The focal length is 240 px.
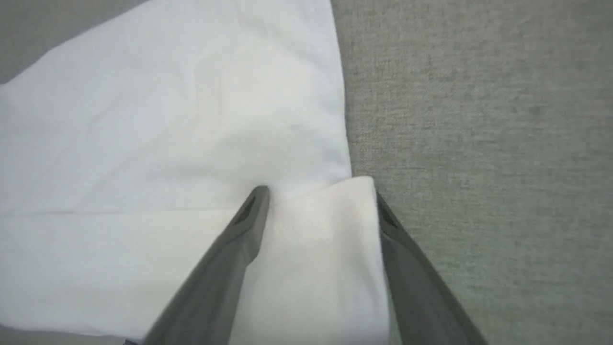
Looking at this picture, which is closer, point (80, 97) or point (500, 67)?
point (500, 67)

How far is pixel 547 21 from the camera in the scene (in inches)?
3.06

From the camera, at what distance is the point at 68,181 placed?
154 millimetres

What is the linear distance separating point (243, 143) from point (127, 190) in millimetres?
83

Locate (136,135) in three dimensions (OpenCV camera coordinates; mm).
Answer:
(-102, -22, 139)

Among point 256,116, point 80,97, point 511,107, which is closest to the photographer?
point 511,107

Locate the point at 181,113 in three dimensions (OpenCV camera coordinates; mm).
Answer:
(-70, -33, 131)

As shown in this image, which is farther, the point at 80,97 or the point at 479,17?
the point at 80,97

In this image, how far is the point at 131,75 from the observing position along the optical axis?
0.140 meters

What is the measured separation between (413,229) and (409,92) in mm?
55

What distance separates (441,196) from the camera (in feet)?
0.298

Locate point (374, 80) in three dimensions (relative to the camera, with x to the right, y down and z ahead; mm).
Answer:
(29, -38, 98)

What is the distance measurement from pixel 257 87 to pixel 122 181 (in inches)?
4.06

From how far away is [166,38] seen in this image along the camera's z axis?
132 millimetres

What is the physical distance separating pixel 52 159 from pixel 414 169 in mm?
230

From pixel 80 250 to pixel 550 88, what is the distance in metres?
0.257

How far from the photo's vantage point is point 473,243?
8.7 cm

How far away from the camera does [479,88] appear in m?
0.087

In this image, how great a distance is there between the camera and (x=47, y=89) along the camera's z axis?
160 mm

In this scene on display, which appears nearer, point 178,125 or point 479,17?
point 479,17

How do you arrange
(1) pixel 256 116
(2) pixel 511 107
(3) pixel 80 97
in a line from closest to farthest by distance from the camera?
1. (2) pixel 511 107
2. (1) pixel 256 116
3. (3) pixel 80 97

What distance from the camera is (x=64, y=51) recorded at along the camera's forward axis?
0.517ft

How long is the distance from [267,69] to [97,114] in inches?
4.75
